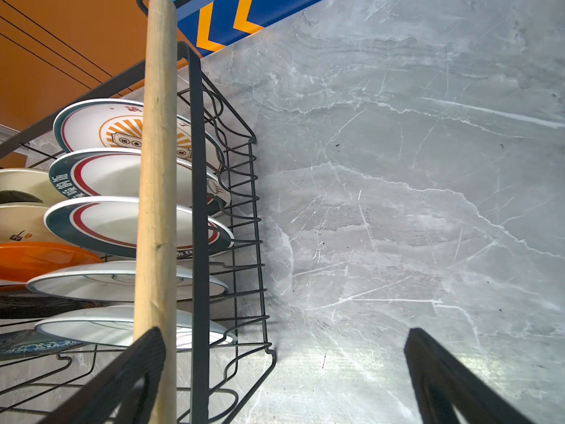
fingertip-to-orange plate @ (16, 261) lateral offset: 14 in left
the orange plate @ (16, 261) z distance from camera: 13 in
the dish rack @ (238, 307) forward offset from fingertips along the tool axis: 6 in
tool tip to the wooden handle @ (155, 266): 3 in
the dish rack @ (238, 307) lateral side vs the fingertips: left
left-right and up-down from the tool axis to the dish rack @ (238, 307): 2 in left / 7 in down
